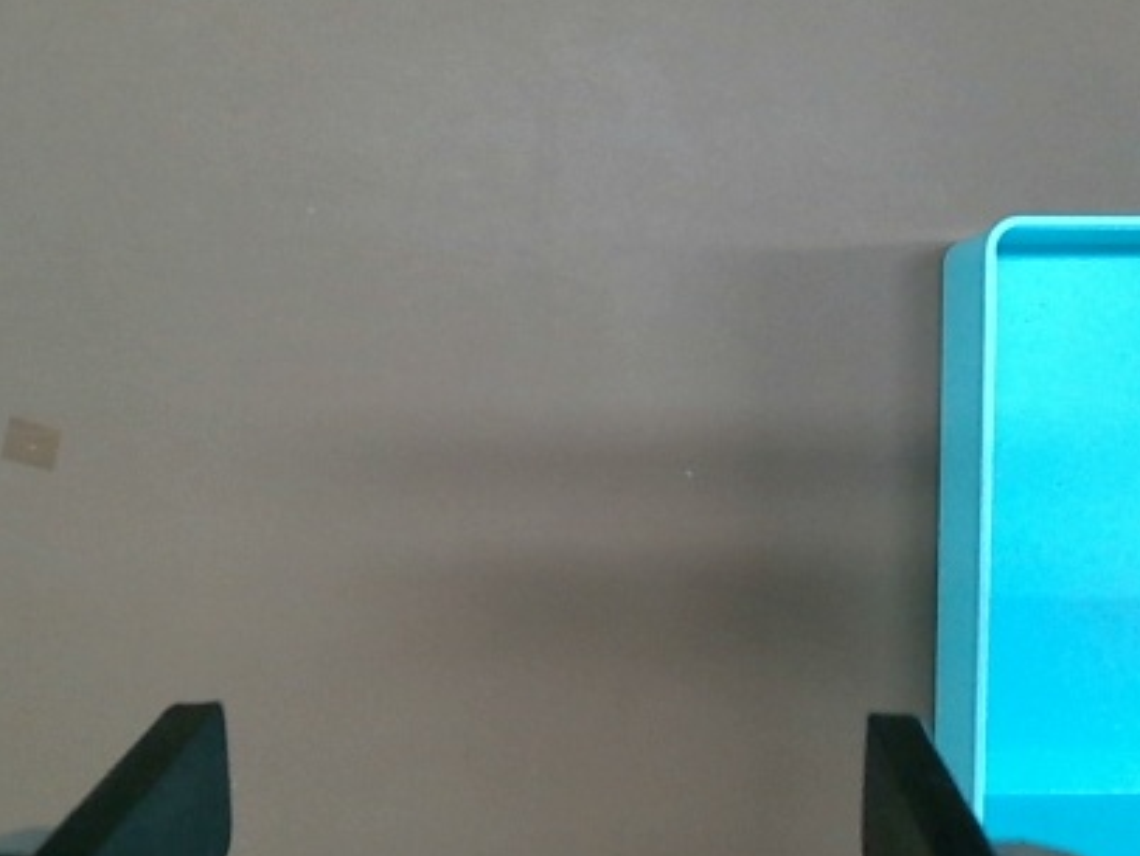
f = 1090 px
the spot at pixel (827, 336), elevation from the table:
0 mm.
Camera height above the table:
572 mm.
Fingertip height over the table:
412 mm.
